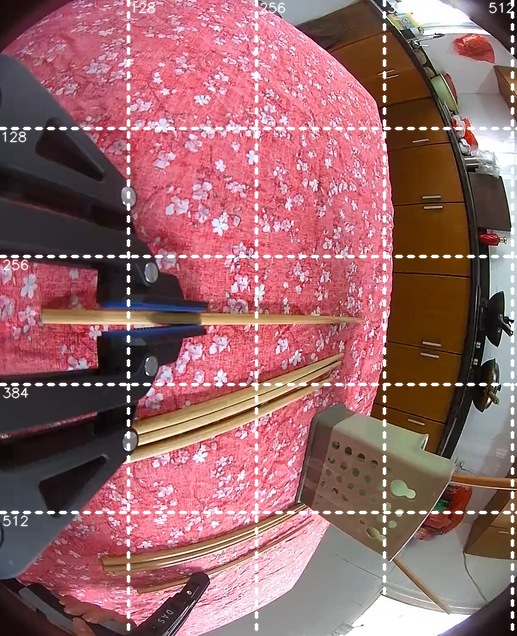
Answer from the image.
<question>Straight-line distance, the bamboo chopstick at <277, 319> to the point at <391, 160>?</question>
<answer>~1472 mm</answer>
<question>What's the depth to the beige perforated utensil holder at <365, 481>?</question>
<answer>~163 mm</answer>
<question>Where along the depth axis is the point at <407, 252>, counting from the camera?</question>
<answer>~1066 mm</answer>
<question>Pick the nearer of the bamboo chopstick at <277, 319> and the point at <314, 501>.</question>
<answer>the bamboo chopstick at <277, 319></answer>
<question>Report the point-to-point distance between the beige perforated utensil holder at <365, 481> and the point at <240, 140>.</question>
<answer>~281 mm</answer>
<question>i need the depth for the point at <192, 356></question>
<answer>~131 mm</answer>
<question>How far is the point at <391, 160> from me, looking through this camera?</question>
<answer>~1037 mm</answer>
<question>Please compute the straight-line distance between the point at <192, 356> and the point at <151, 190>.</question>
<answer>~92 mm</answer>
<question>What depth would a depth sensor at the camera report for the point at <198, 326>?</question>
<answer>~109 mm</answer>
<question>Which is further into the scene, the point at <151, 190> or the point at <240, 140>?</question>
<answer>the point at <240, 140></answer>
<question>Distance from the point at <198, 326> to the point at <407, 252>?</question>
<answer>~1299 mm</answer>
